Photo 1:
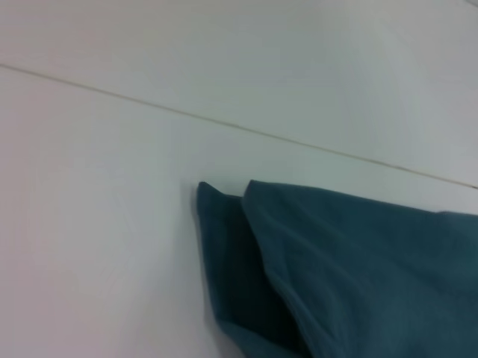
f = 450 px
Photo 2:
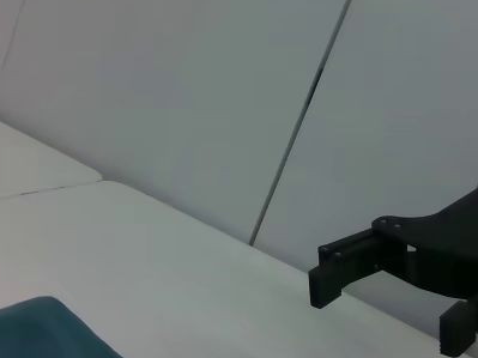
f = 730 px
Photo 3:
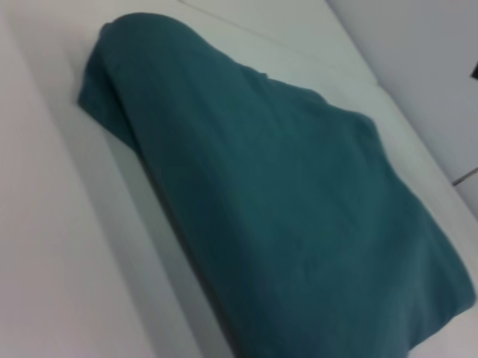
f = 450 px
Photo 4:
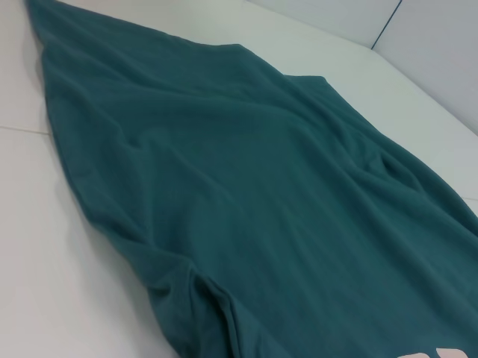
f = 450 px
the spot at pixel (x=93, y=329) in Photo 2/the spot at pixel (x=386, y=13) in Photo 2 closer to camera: spot at pixel (x=93, y=329) in Photo 2
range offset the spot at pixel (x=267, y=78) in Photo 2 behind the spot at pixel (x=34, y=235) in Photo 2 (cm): 19
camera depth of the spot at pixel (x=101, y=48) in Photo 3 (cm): 23
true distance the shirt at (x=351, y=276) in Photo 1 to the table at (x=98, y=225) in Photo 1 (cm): 16
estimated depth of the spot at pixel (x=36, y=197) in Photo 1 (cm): 24
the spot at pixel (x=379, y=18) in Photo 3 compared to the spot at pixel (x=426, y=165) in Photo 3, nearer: spot at pixel (x=426, y=165) in Photo 3
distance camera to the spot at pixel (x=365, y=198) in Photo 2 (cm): 78
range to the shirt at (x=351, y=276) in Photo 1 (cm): 30
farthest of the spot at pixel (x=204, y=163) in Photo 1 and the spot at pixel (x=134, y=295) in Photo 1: spot at pixel (x=204, y=163) in Photo 1
